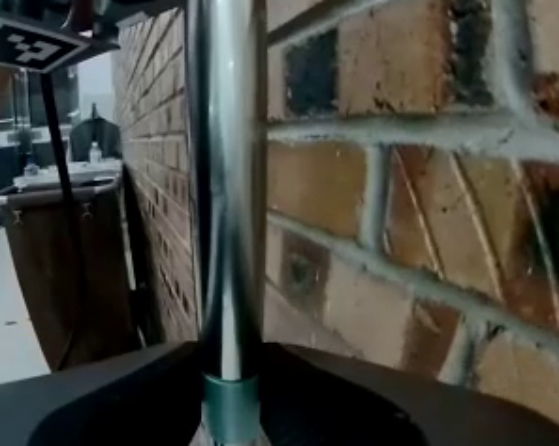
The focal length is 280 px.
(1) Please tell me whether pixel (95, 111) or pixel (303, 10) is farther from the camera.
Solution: pixel (95, 111)
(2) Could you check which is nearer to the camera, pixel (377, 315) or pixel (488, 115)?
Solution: pixel (488, 115)
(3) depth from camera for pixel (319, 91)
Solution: 146 millimeters
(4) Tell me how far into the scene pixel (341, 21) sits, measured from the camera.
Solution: 121 millimeters
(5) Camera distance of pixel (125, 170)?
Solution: 1579 millimeters
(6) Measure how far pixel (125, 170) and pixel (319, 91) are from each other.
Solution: 1754 millimeters
